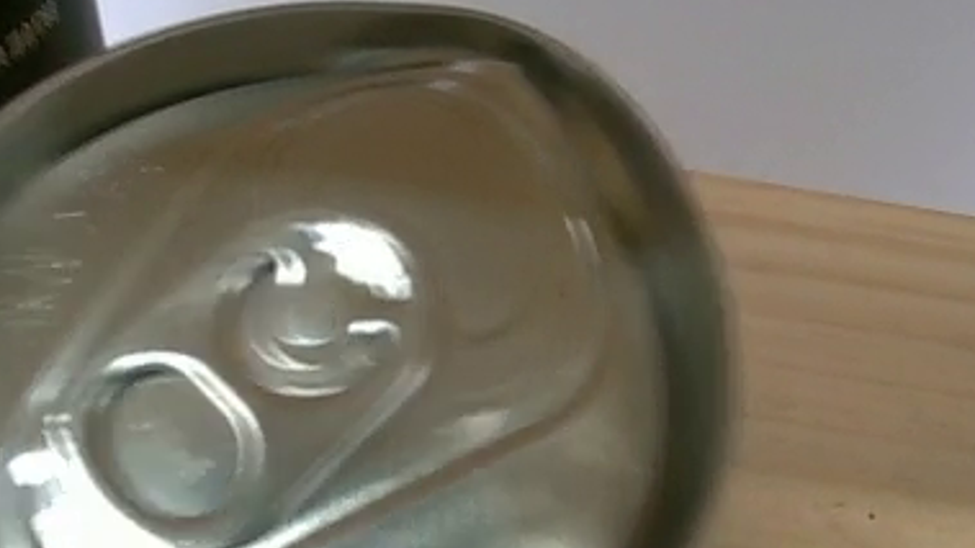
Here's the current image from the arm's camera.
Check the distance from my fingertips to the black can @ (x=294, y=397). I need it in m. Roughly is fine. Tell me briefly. Distance from the claw tips to the black can @ (x=294, y=397) is estimated at 0.07 metres.
